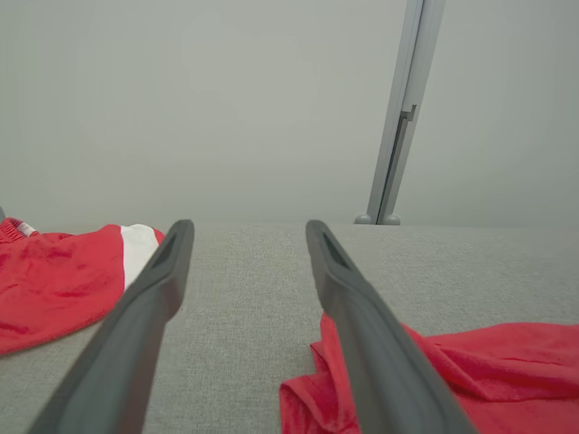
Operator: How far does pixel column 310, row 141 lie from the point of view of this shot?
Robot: 66.5 centimetres.
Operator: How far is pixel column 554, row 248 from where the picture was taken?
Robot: 41.3 centimetres.
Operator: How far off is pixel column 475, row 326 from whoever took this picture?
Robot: 26.7 centimetres.
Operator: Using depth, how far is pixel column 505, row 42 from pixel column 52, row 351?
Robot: 84.9 centimetres.
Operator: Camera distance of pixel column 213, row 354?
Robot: 22.3 centimetres.
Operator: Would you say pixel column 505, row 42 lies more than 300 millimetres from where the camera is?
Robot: Yes.
